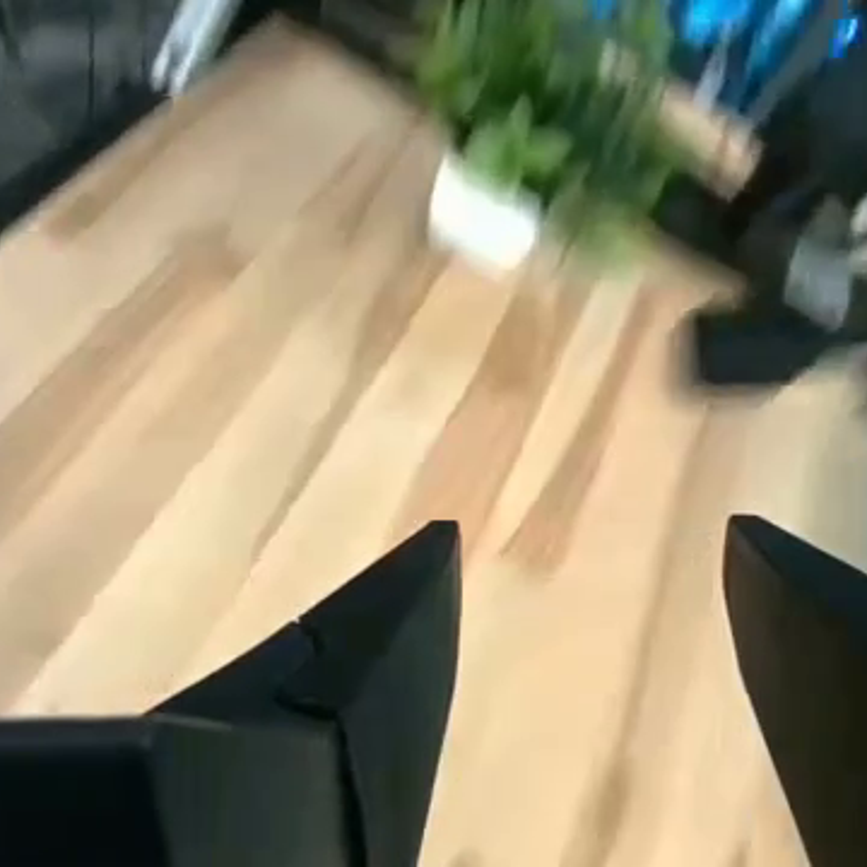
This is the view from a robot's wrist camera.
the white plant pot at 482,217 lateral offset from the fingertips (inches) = left: 1.6
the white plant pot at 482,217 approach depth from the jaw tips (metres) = 0.365
